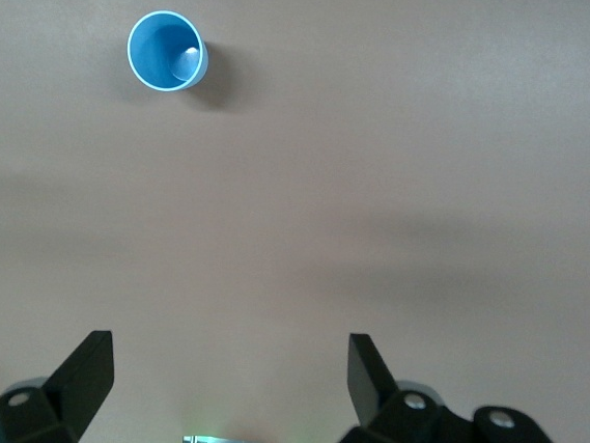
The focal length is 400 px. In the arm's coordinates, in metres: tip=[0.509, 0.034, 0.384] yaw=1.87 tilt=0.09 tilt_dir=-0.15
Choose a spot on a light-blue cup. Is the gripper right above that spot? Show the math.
Light-blue cup: pixel (167, 53)
Going straight down, the gripper lands at: (260, 184)
Error right in the image ≈ -0.116 m
Error up in the image ≈ 0.169 m
Image right, in the arm's axes = (cos(yaw), sin(yaw)) = (cos(1.87), sin(1.87)) = (-0.295, 0.956)
Image up, in the arm's axes = (-sin(yaw), cos(yaw)) = (-0.956, -0.295)
Move = error right · image right + error up · image up = -0.116 · (-0.295, 0.956) + 0.169 · (-0.956, -0.295) = (-0.127, -0.161) m
Target = tip + move = (0.509, 0.034) + (-0.127, -0.161) = (0.382, -0.127) m
Distance to move = √((-0.127)² + (-0.161)²) = 0.205 m
Lined up (within 0.02 m)? 0.205 ≥ 0.02, so no
